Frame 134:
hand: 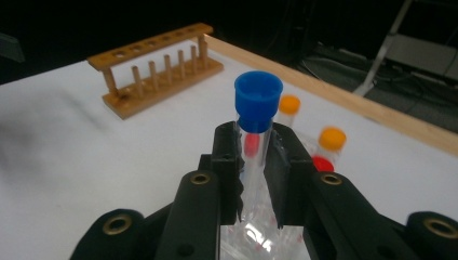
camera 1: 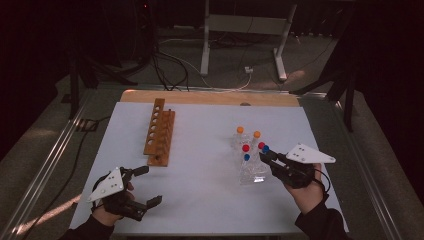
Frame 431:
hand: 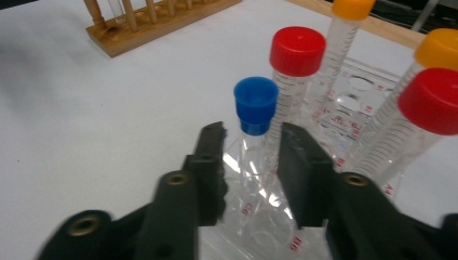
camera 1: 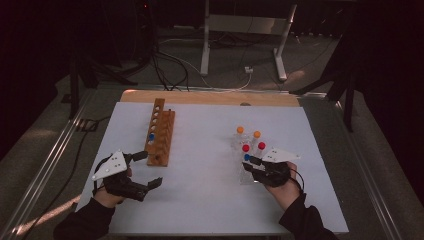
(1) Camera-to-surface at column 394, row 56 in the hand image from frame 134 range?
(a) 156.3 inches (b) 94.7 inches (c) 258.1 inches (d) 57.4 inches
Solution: d
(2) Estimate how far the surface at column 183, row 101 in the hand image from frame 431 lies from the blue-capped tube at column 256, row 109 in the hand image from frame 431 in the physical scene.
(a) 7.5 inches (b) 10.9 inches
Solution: a
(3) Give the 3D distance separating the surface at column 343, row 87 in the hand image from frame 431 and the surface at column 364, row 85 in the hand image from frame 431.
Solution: 0.6 inches
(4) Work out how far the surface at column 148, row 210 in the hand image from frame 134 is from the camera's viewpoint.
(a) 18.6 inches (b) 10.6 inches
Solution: b
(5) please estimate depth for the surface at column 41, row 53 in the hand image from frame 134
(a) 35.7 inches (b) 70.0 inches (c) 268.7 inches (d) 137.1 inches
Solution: a
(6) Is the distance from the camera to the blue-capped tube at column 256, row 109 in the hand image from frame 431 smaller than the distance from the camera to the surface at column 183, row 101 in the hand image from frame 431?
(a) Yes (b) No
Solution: a
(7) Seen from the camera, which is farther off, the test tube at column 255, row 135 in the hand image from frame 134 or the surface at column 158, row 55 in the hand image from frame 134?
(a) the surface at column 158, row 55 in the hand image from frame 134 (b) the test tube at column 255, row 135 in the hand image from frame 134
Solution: a
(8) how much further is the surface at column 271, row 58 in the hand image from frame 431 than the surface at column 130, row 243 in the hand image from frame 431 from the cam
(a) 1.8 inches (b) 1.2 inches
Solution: b
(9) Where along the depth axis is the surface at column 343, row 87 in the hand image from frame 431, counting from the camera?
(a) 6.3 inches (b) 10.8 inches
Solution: a
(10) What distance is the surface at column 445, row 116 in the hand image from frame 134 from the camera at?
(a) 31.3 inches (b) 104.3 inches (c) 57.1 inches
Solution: c
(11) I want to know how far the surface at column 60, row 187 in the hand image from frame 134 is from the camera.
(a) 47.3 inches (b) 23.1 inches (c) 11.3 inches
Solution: c
